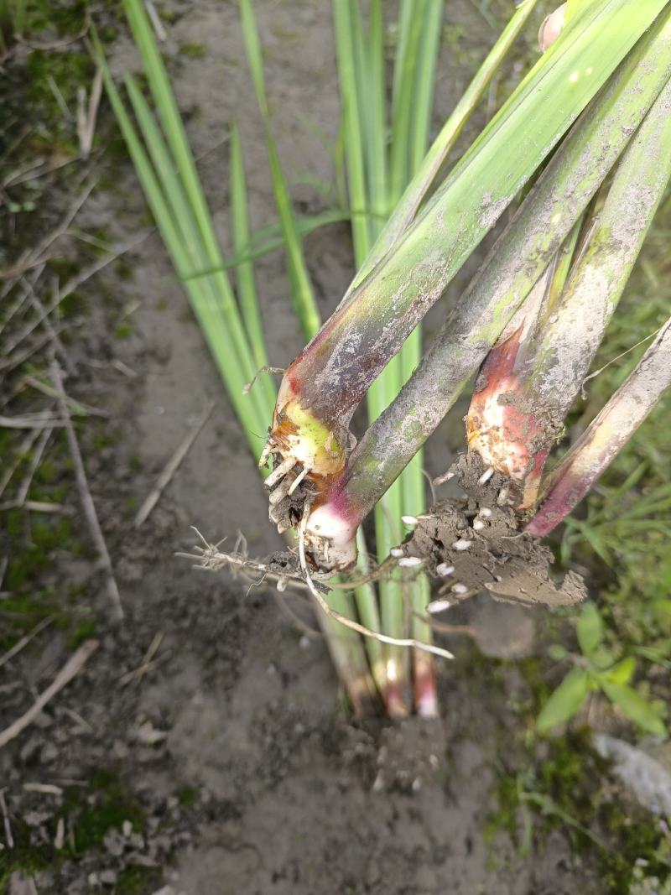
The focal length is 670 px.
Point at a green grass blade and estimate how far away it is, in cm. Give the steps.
Position in the image: (178, 255)
Edge pixels: (96, 48), (257, 452)
Size in pixels = √((257 - 96)² + (452 - 48)²) = 435 px
True size ≈ 21.8 cm
Distance from the camera = focal length × true size / size in pixels = 670 × 21.8 / 435 = 33.6 cm
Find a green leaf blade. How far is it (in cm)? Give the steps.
Position in the image: (564, 699)
Edge pixels: (540, 731), (586, 671)
Size in pixels = √((586 - 540)² + (731 - 671)²) = 76 px
True size ≈ 3.6 cm
Distance from the camera = focal length × true size / size in pixels = 670 × 3.6 / 76 = 31.7 cm
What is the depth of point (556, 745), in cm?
33.8
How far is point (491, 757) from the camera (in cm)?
33.1
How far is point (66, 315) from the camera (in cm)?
38.0
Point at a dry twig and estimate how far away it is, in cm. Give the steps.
Position in the image: (87, 491)
Edge pixels: (53, 361), (121, 618)
Size in pixels = √((121 - 53)² + (618 - 361)²) = 266 px
True size ≈ 14.1 cm
Distance from the camera = focal length × true size / size in pixels = 670 × 14.1 / 266 = 35.5 cm
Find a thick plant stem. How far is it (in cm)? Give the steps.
Position in the image: (501, 385)
Edge pixels: (517, 506), (598, 195)
Size in pixels = √((598 - 517)² + (506 - 195)²) = 321 px
True size ≈ 10.8 cm
Distance from the camera = focal length × true size / size in pixels = 670 × 10.8 / 321 = 22.5 cm
